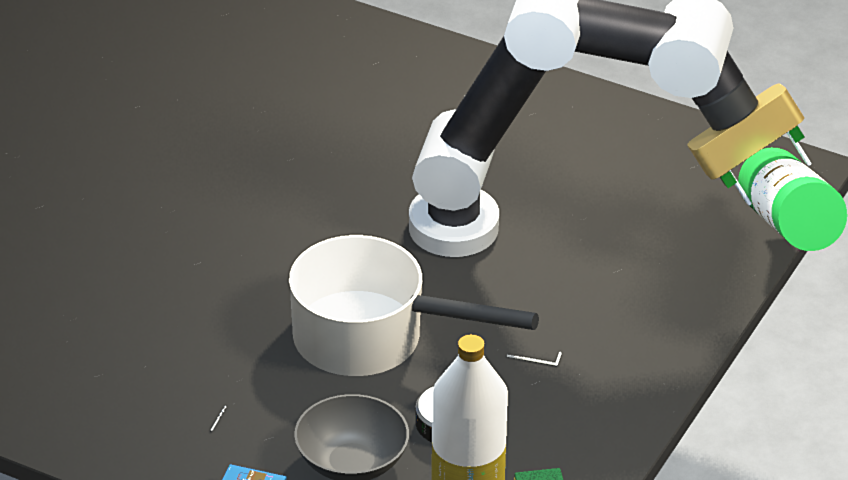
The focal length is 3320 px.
1. Please give distance of point (x=340, y=407) from the pot located at (x=370, y=306).
Approx. 0.2 metres.
2. Judging from the image, how far is point (x=772, y=193) from point (x=137, y=458)?
Approx. 0.9 metres.
3. Please report the distance between the lens and the bottle located at (x=469, y=418).
Approx. 3.9 metres.
4. Next, the distance between the bottle located at (x=469, y=418) and point (x=391, y=357).
Approx. 0.4 metres.
5. How far is the bowl located at (x=351, y=437) from where the picture was taken?
Approx. 4.2 metres.
